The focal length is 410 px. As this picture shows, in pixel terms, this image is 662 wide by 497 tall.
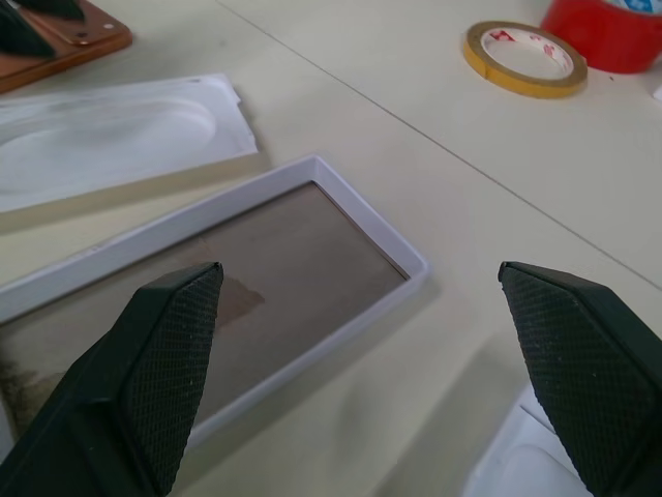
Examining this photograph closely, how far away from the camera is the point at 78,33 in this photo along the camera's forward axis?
30.1cm

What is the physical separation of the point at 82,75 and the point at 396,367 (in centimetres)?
29.4

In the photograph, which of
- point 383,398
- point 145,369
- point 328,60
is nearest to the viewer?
point 145,369

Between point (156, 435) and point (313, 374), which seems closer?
point (156, 435)

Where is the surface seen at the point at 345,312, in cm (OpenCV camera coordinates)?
(1.0, 3.1, 19.9)

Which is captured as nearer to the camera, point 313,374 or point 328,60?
point 313,374

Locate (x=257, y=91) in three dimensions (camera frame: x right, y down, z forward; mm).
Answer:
(-51, -117, 305)

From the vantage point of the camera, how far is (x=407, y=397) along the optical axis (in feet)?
0.58

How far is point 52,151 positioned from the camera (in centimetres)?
23.8

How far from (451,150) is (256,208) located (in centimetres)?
14.9

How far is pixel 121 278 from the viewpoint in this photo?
19.3 cm

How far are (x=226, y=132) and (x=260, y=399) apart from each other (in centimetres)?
17.0

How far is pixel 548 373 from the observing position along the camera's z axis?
0.264ft

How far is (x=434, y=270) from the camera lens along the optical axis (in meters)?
0.22

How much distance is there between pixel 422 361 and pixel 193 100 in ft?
0.74

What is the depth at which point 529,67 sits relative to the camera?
0.37m

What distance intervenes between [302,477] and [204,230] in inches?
5.08

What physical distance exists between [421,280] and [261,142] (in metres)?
0.14

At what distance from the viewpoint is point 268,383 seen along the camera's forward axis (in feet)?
0.55

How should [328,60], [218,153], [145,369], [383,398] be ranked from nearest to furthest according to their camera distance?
[145,369], [383,398], [218,153], [328,60]

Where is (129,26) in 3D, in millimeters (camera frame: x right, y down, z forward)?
(-166, -188, 342)

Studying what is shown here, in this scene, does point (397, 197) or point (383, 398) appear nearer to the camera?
point (383, 398)

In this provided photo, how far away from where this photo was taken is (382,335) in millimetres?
192
